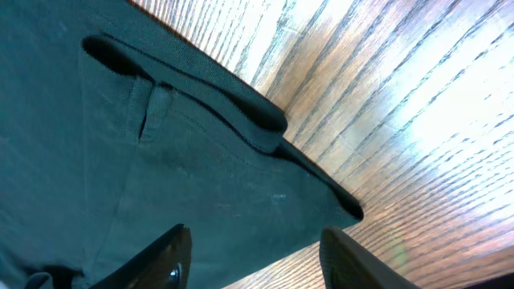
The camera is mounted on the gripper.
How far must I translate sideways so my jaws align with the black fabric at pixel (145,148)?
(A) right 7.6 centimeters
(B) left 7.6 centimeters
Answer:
(B)
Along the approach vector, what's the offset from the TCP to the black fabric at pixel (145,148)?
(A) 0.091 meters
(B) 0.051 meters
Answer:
(A)
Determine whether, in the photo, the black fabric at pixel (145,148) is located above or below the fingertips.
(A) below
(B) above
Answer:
(B)
